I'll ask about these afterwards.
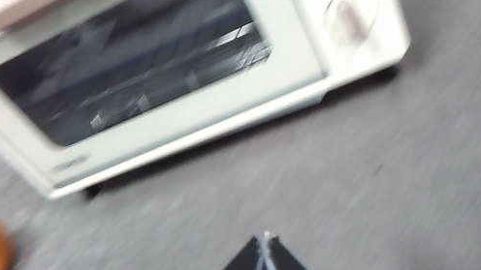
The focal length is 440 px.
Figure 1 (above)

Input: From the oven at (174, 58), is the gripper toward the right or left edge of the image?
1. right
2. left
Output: 1
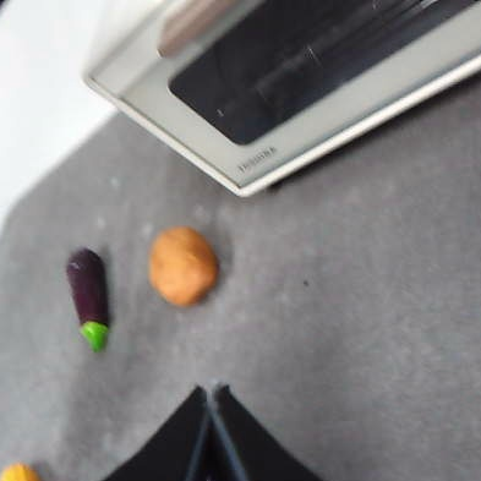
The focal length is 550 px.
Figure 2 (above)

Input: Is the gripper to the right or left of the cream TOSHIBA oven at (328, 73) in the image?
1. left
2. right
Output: 1
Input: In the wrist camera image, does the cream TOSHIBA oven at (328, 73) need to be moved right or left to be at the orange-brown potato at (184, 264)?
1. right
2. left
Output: 2
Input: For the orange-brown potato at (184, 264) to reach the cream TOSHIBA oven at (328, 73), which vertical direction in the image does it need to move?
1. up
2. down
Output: 1
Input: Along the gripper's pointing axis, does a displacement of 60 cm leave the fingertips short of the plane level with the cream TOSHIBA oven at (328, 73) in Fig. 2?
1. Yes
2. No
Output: 2
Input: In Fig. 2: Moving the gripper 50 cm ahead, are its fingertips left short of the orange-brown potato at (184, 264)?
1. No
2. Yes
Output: 1
